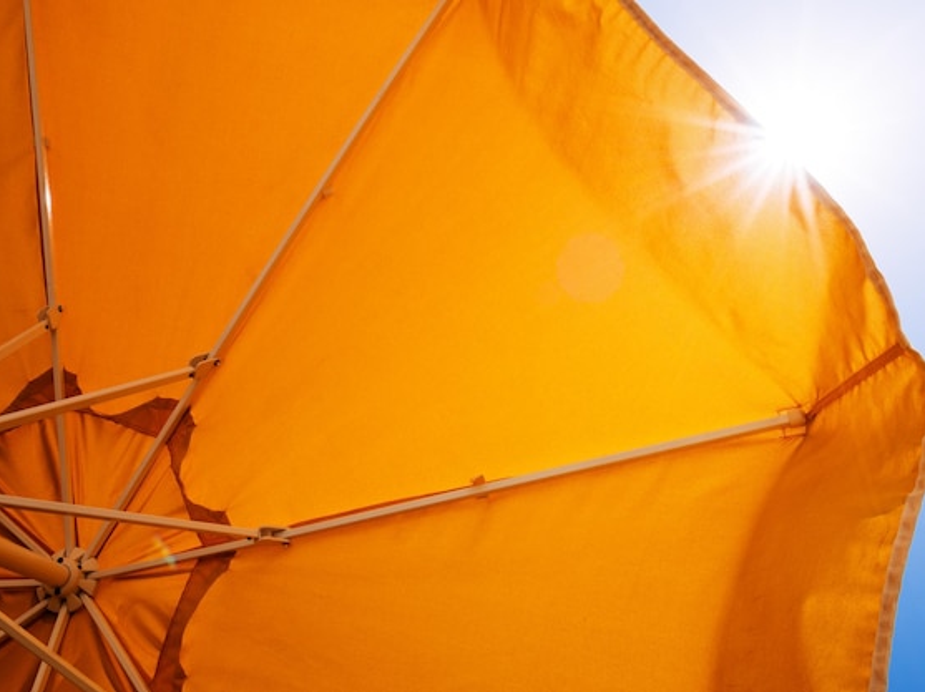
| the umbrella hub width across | 0.09 meters |
